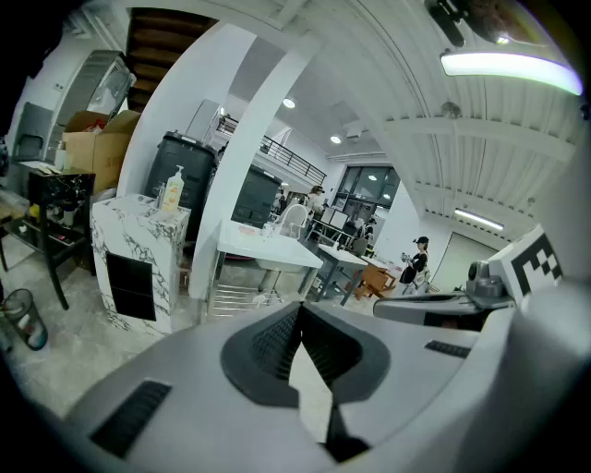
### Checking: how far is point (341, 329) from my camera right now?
0.06 metres.

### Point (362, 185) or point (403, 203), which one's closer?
Point (403, 203).

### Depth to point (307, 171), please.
7.00 metres.

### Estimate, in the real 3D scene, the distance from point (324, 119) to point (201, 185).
6.10 metres.

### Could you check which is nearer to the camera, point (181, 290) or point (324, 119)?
Point (181, 290).

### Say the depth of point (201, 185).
1.10 metres.

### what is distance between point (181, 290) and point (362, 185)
7.67 metres.

